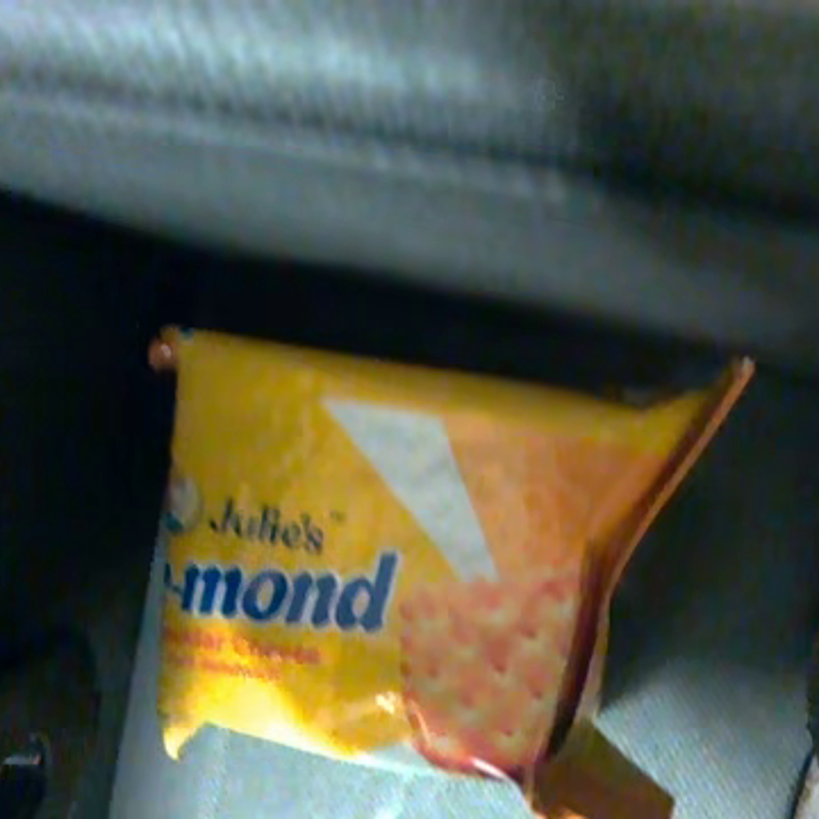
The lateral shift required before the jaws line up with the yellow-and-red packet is 3mm to the left.
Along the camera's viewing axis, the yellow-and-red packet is 83mm out.
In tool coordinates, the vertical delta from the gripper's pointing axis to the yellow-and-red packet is 27mm up.
